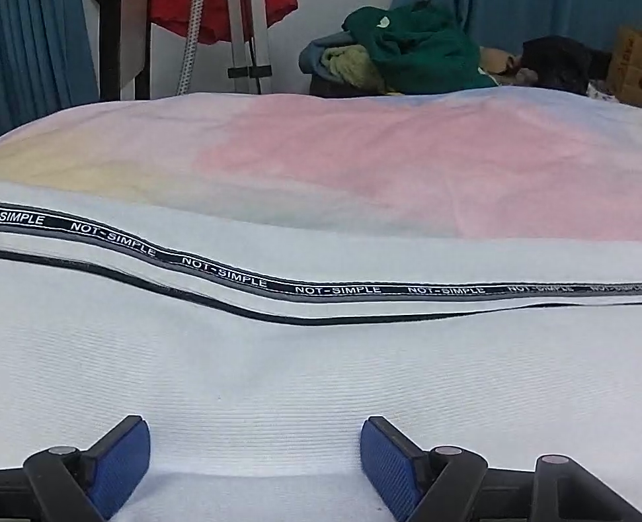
<question>What's the length of the vector from the pastel bed sheet at pixel 386,162 to point 570,6? (in cm)</question>
<answer>166 centimetres</answer>
<question>Camera distance of the pastel bed sheet at pixel 386,162? (in cm)</question>
<answer>43 centimetres</answer>
<question>Please compute the straight-line distance between point 248,79 and point 309,128. (in cm)</question>
<answer>85 centimetres</answer>
